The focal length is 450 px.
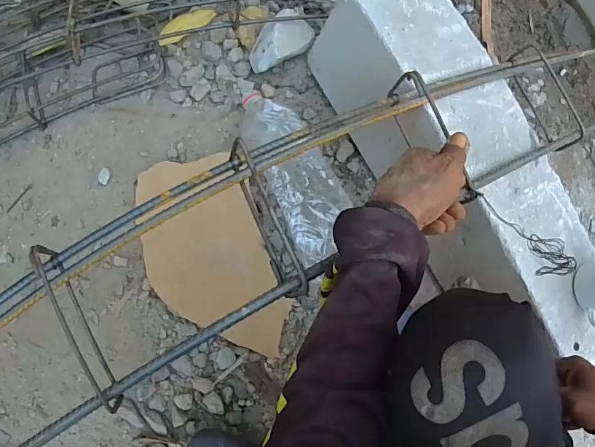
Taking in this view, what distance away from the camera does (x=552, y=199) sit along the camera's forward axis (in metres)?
0.518

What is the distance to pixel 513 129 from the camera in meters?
0.524

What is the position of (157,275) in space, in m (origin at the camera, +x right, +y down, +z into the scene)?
(-0.194, 0.064, 0.588)

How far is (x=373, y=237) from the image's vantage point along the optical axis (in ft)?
0.994

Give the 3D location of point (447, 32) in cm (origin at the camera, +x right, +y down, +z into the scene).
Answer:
(18.1, -25.8, 53.2)

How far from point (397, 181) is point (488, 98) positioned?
27.9 centimetres

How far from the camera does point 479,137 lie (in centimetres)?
50.9

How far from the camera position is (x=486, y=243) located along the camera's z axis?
51.8 cm

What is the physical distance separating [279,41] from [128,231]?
1.252 feet

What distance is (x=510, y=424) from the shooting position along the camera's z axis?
0.701ft

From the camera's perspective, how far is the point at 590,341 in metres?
0.496

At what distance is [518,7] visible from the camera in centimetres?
80.0

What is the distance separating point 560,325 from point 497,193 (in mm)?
193

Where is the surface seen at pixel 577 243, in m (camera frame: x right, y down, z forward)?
(0.376, 0.020, 0.522)

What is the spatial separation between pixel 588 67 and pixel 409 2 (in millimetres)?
551

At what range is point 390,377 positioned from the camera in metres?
0.283
